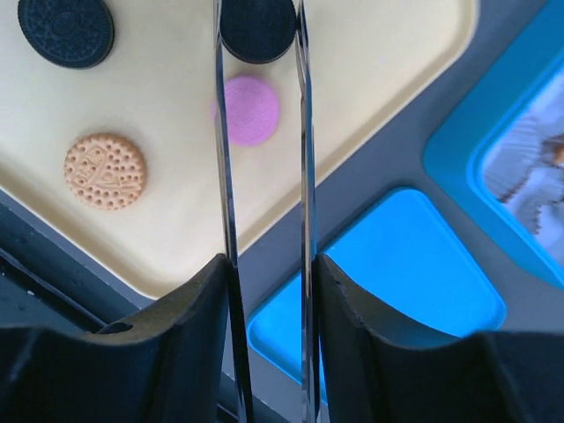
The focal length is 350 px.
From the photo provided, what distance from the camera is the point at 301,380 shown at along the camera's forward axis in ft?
1.026

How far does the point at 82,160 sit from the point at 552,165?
33.5cm

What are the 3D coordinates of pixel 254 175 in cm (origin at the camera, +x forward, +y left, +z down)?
(24.5, 2.0, -2.7)

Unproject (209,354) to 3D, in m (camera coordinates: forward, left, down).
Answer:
(0.094, 0.020, 0.038)

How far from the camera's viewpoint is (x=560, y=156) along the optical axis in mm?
260

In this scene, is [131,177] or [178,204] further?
[178,204]

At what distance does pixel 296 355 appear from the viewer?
0.996 feet

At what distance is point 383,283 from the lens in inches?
11.66

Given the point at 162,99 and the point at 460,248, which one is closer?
the point at 162,99

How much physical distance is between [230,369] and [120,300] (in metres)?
0.112

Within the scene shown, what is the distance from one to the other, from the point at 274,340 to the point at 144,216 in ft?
0.489

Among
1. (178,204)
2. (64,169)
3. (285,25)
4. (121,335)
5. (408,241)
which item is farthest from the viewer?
(408,241)

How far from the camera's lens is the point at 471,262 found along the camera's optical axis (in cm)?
30.4

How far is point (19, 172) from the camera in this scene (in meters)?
0.216

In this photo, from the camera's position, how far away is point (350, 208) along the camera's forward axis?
0.886 ft

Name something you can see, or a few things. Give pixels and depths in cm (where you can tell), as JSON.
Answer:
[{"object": "black cookie", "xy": [258, 28]}, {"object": "yellow tray", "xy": [370, 70], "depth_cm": 23.8}]

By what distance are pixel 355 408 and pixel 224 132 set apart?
189 mm

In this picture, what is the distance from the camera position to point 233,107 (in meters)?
0.222
